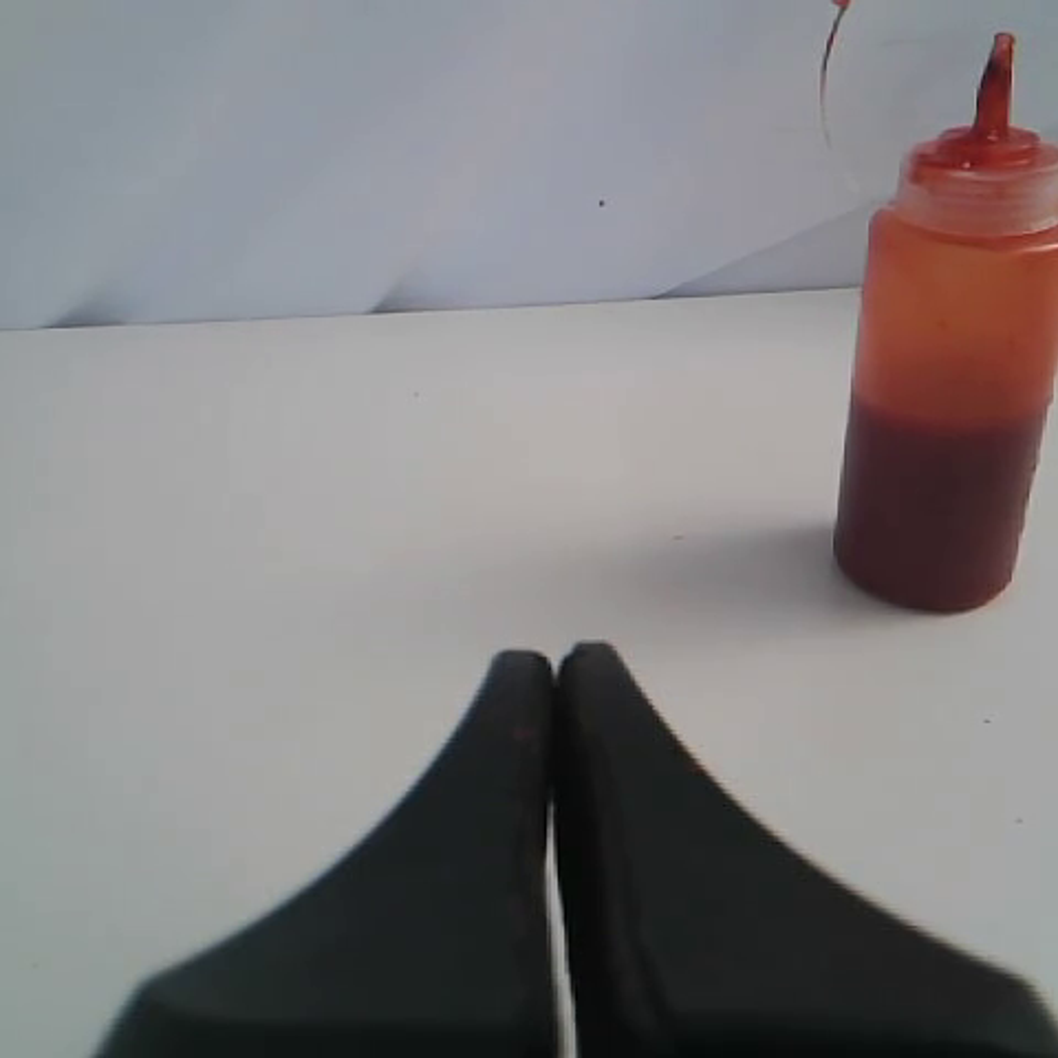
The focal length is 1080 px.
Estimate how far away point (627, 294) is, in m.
0.719
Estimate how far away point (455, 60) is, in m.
0.624
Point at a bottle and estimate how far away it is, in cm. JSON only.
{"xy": [975, 243], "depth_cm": 36.2}
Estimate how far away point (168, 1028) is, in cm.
5.5
